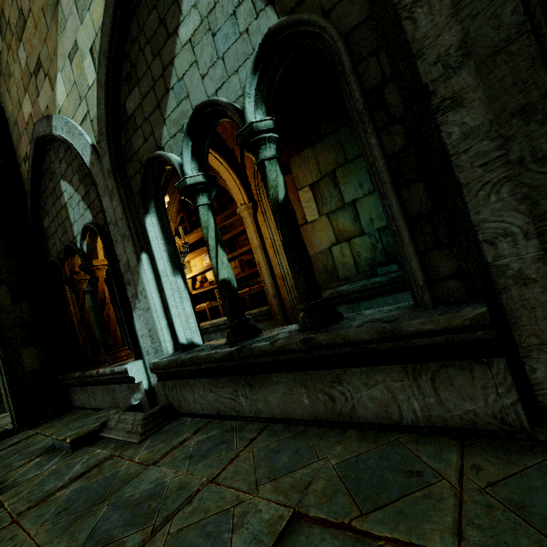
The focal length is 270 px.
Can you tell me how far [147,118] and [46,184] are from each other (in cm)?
384

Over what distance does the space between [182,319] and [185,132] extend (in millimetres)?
2169

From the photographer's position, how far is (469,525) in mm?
1175

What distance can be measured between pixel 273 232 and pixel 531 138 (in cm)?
513

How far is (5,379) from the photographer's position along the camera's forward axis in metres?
5.54

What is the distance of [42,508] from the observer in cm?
235

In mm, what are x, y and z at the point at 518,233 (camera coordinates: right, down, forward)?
(1320, -214, 1475)

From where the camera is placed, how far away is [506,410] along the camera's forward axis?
1.52m

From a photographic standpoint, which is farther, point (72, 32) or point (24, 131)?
point (24, 131)

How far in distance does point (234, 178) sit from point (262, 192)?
0.71 m

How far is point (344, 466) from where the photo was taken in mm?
1724

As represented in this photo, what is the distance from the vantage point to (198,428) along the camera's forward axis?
291 centimetres

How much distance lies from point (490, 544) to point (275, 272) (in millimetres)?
5435

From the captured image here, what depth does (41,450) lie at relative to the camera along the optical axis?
377 cm

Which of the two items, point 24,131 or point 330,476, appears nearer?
point 330,476

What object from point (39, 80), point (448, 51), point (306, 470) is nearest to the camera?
point (448, 51)

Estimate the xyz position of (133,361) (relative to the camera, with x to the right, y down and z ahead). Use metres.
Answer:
(-2.16, 1.35, 4.22)

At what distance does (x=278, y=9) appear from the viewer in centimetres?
222

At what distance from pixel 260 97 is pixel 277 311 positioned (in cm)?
452

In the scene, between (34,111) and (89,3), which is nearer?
(89,3)

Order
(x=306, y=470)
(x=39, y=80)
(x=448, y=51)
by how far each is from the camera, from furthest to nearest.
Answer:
1. (x=39, y=80)
2. (x=306, y=470)
3. (x=448, y=51)

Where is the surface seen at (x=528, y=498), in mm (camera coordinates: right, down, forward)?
(1127, 995, 1208)

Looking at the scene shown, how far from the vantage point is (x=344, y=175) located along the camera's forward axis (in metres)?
5.75
